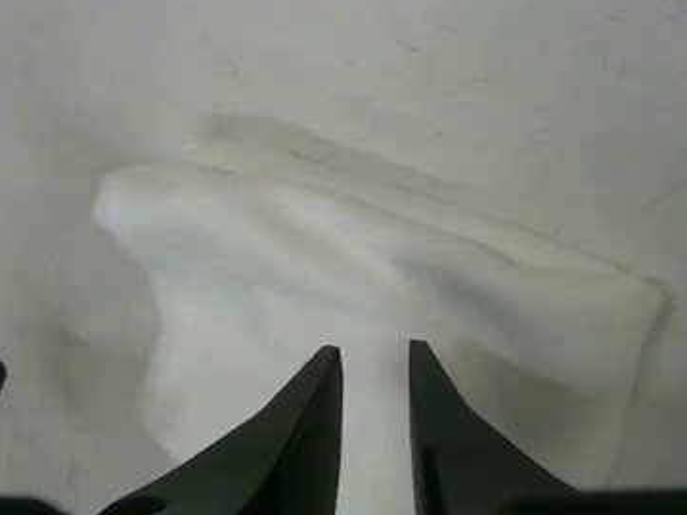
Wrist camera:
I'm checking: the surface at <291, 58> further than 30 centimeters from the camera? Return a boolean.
False
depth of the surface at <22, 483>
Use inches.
Approximately 18.3 inches
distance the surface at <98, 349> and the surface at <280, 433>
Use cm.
Approximately 26.4 centimeters
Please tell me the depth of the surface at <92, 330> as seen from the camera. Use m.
Approximately 0.346 meters
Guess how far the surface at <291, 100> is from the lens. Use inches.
Approximately 8.3 inches
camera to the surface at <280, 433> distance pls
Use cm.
Approximately 9.9 centimeters
